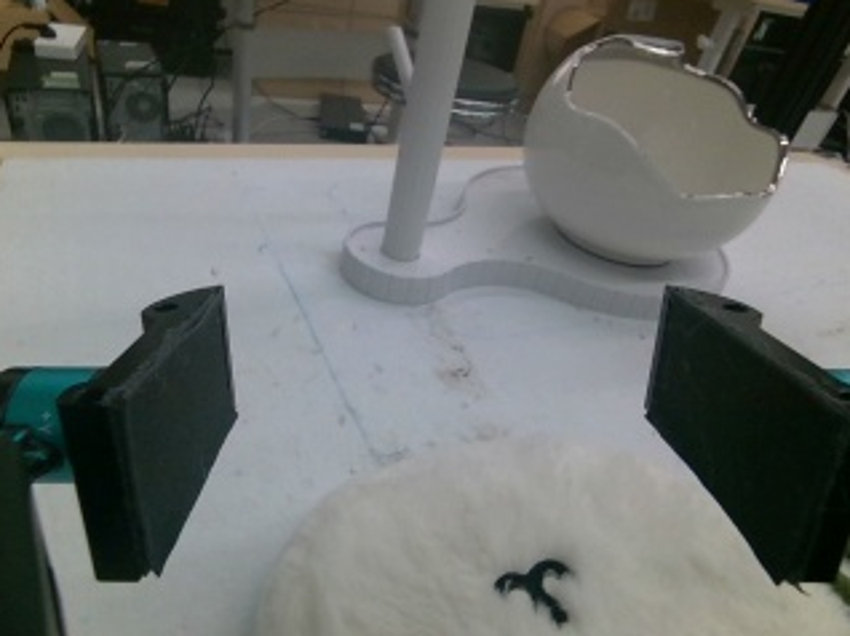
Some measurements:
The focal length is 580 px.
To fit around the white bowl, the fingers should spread 4.9 inches.
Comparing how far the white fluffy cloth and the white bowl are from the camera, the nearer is the white fluffy cloth.
